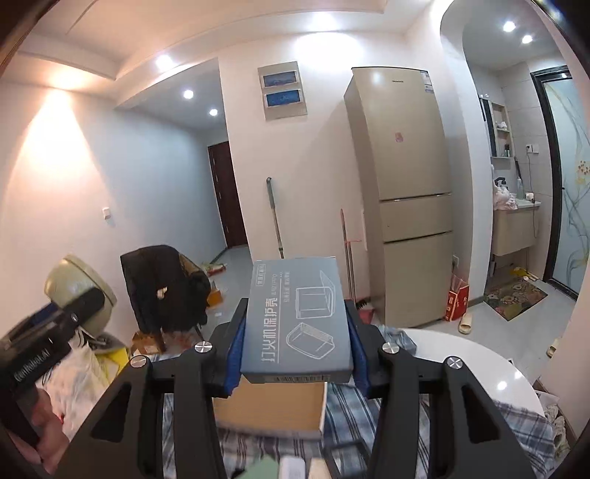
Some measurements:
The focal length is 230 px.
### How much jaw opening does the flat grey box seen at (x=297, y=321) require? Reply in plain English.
Measured across, the flat grey box seen at (x=297, y=321) comes to 4.4 centimetres.

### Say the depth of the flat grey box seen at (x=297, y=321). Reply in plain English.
The flat grey box seen at (x=297, y=321) sits 9.4 centimetres from the camera.

